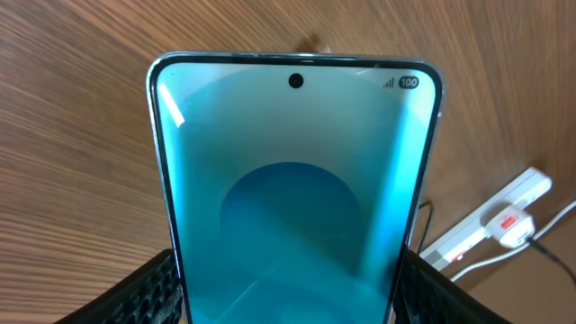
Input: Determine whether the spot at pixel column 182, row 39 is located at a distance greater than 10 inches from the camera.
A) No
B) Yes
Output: A) No
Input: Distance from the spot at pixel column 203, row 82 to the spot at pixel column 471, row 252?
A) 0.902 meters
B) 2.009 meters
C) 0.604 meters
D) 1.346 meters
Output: C) 0.604 meters
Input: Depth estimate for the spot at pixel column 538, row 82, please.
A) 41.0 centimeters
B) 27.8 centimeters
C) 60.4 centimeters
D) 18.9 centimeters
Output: B) 27.8 centimeters
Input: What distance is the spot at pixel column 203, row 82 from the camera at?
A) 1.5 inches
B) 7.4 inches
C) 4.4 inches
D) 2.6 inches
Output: D) 2.6 inches
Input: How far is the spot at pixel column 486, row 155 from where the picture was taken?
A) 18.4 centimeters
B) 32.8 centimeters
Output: B) 32.8 centimeters
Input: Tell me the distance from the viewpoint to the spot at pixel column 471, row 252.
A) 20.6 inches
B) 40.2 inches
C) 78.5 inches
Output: A) 20.6 inches
